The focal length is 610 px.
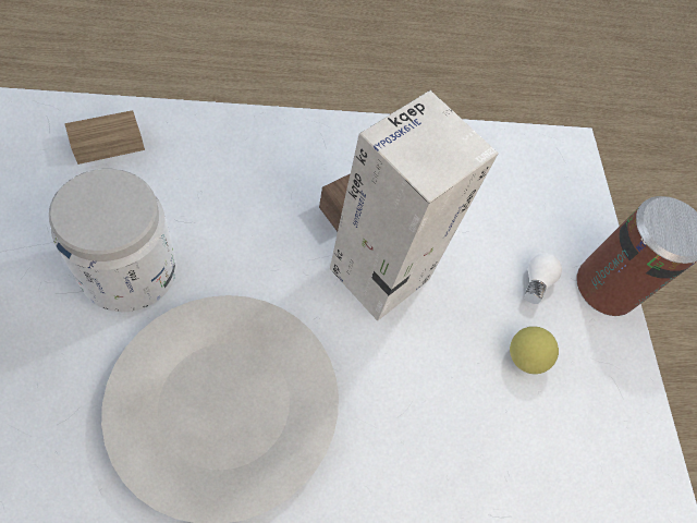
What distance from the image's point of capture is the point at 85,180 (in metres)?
0.474

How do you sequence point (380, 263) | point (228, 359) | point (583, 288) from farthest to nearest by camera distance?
point (583, 288)
point (228, 359)
point (380, 263)

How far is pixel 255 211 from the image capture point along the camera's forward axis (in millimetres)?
602

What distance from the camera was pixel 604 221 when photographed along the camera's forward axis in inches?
25.64

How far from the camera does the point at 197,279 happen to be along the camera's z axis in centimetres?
56.2

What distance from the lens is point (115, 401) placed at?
49.1 cm

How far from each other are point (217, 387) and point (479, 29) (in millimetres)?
1436

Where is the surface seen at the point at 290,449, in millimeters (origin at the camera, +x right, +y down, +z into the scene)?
(-46, 150, 493)

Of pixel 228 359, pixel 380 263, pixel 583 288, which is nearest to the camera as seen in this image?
pixel 380 263

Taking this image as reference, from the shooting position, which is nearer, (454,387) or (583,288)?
(454,387)

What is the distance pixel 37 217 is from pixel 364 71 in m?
1.100

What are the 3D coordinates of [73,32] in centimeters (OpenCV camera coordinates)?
(-63.9, -53.4, 146.6)

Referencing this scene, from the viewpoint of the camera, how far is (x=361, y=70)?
60.23 inches

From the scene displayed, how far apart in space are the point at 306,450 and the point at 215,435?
74 mm

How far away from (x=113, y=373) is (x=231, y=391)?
93 mm

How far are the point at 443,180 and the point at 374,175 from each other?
0.169 feet

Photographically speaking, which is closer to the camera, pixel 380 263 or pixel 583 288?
pixel 380 263

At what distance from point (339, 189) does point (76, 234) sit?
23.3cm

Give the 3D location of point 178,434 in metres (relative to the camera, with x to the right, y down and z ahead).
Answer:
(-0.134, 0.137, 0.494)

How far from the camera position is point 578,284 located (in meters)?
0.601

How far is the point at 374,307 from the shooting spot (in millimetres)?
552

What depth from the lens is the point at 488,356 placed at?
0.561 meters
